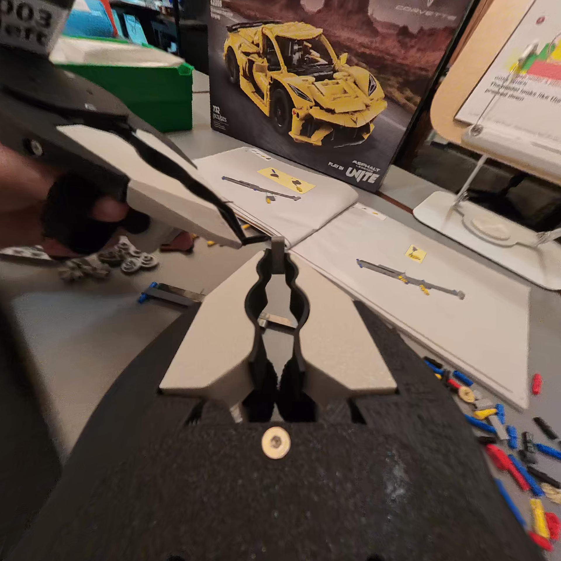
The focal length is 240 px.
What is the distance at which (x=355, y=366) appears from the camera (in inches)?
2.75

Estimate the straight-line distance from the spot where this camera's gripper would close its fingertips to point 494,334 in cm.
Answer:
26.3

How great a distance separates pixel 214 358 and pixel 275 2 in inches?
20.19

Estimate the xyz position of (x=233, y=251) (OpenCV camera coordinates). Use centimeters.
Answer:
(-5.6, -3.5, 28.0)

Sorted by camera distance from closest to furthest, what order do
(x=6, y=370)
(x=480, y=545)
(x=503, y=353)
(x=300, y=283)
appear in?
(x=480, y=545), (x=300, y=283), (x=6, y=370), (x=503, y=353)

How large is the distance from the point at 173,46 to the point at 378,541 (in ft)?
14.342

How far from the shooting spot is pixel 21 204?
0.474 feet

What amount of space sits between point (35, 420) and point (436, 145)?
4.060 m

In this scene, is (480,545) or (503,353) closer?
(480,545)

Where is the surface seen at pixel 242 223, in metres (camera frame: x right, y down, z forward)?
(-0.051, -0.076, 0.317)

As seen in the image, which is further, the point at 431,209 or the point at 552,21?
the point at 431,209

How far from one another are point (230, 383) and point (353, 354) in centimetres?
3.8

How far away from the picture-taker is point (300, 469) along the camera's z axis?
0.046 meters

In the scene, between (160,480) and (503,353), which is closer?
(160,480)

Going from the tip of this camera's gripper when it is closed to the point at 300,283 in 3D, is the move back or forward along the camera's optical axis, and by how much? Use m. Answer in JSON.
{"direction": "back", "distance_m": 0.047}

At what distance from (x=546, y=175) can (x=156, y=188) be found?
41.2 centimetres

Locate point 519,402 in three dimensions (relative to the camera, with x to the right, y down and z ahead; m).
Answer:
(0.209, 0.106, 0.205)

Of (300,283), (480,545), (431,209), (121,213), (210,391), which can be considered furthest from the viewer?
(431,209)

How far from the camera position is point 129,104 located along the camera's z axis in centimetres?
39.9

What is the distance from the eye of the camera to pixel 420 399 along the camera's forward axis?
0.061 metres

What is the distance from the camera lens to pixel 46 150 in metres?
0.105

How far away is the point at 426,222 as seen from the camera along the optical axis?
390 millimetres

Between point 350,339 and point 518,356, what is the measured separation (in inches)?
10.93

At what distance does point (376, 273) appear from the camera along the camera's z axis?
28.8 cm

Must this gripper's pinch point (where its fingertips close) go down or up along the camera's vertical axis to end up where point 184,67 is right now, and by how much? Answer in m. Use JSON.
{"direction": "up", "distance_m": 0.381}

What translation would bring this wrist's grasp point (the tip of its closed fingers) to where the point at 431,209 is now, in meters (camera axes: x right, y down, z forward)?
(0.275, -0.114, 0.274)

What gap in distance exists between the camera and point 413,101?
0.337m
